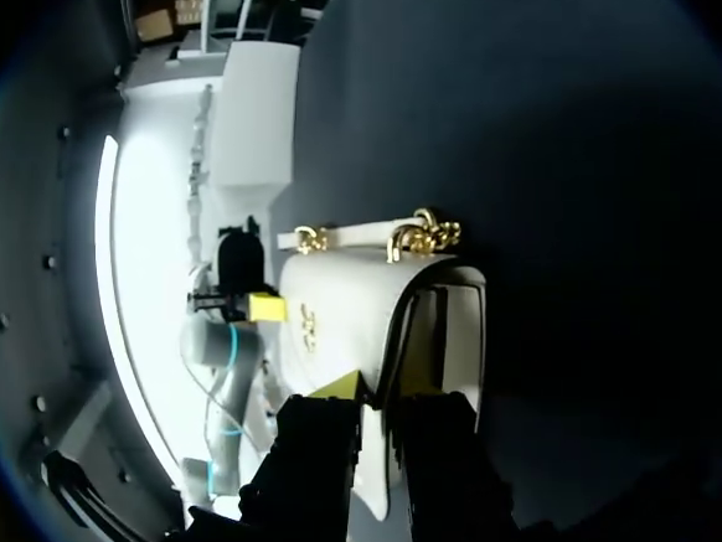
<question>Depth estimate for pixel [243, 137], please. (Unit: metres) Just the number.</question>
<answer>0.372</answer>
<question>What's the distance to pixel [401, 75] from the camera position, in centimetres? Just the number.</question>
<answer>14.5</answer>
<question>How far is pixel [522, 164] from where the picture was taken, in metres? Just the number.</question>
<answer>0.086</answer>
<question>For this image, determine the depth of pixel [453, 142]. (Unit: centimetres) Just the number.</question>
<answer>11.8</answer>
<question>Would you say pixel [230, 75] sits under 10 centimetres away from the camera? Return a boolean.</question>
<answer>false</answer>
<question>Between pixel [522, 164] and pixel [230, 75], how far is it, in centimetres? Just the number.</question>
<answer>49.9</answer>
